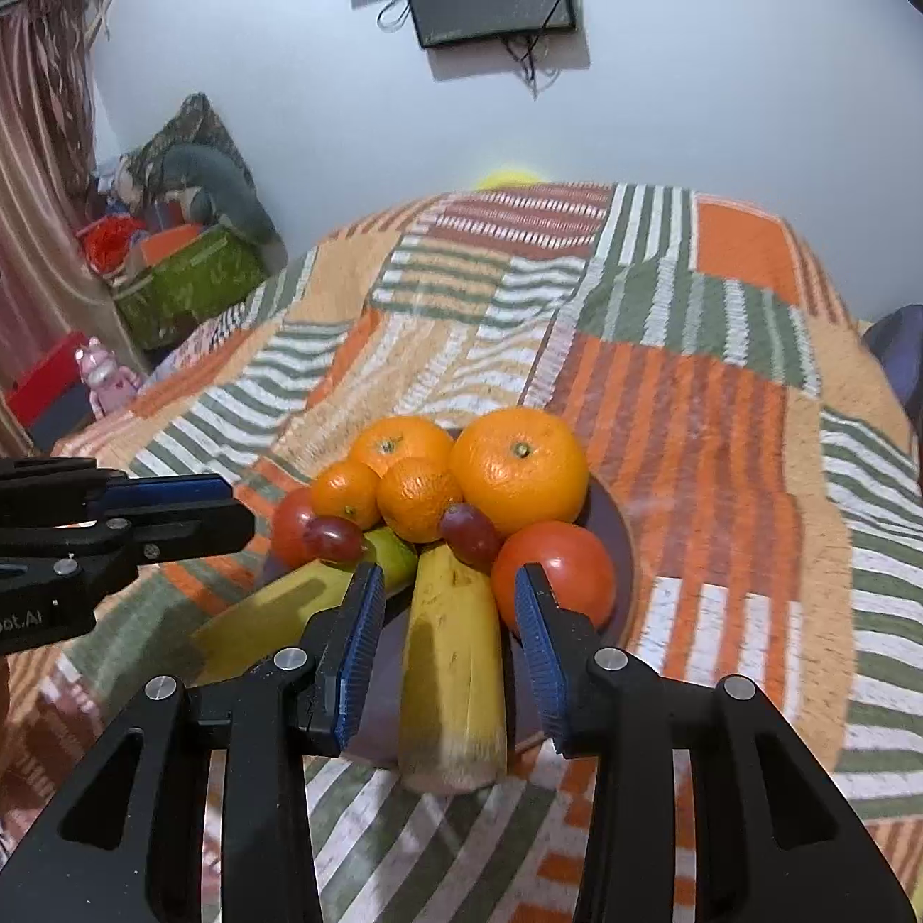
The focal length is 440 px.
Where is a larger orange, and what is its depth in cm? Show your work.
Pixel: (389, 440)
Edge pixels: (349, 453), (449, 434)
Span in the image = √((449 - 349)² + (453 - 434)²) = 102 px
Physical span ≈ 5.4 cm
Distance from the camera = focal length · physical span / span in the image = 440 · 5.4 / 102 = 23.3 cm
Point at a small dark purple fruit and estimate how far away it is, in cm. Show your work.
Pixel: (464, 527)
Edge pixels: (445, 510), (494, 559)
Span in the image = √((494 - 445)² + (559 - 510)²) = 69 px
Physical span ≈ 2.8 cm
Distance from the camera = focal length · physical span / span in the image = 440 · 2.8 / 69 = 17.9 cm
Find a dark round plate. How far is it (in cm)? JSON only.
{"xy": [373, 741], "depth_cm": 15.0}
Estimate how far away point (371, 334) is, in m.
0.384
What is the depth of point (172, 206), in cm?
108.7
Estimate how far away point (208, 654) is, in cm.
14.8
